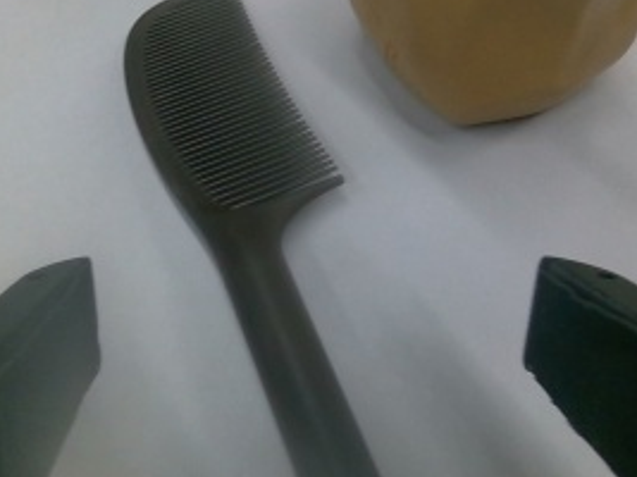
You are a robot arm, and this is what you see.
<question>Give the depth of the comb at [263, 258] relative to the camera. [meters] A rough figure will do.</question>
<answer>0.15 m</answer>
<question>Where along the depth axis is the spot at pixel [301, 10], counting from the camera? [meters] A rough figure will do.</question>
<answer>0.19 m</answer>
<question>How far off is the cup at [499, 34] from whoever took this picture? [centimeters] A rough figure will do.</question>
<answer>13 cm</answer>
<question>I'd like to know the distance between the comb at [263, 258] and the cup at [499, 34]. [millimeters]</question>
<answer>85 mm</answer>
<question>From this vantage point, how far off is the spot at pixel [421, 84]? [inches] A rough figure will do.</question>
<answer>6 in</answer>
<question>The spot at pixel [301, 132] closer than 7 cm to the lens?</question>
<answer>No</answer>
